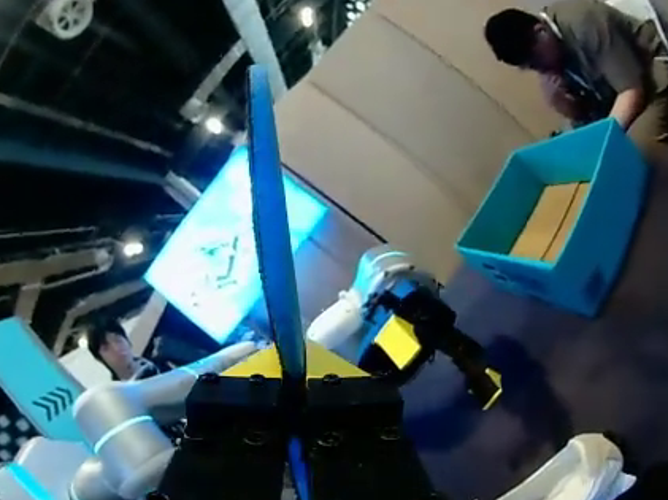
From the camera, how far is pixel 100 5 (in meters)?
2.370

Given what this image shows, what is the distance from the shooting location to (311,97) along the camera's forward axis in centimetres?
211.8

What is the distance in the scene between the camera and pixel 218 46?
4.424 meters

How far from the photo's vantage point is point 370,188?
208.5 centimetres

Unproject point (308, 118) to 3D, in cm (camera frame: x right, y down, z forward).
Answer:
(-15.6, -86.4, 207.6)

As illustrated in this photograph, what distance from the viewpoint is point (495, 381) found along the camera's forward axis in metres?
0.243

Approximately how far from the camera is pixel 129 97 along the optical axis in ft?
12.446

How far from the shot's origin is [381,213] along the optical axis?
81.46 inches

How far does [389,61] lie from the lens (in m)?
2.134

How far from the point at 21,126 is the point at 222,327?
146.56 inches

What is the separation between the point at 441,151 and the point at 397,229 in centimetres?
68.9

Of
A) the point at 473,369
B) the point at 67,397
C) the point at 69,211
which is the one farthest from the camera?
the point at 69,211

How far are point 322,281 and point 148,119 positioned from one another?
4299 millimetres

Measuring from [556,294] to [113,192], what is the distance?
19.368 ft

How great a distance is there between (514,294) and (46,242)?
5.843 metres

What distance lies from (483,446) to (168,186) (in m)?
5.920

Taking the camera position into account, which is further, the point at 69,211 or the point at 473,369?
the point at 69,211

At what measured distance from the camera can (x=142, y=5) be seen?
2.845 m

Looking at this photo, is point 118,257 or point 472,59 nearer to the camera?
point 472,59

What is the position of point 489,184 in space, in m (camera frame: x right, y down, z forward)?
(1.162, -0.453, 2.257)

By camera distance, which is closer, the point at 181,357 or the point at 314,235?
the point at 314,235

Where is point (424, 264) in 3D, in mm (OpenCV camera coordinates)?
(579, 97, 2086)

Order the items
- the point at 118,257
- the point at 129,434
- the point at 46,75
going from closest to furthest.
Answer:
1. the point at 129,434
2. the point at 46,75
3. the point at 118,257
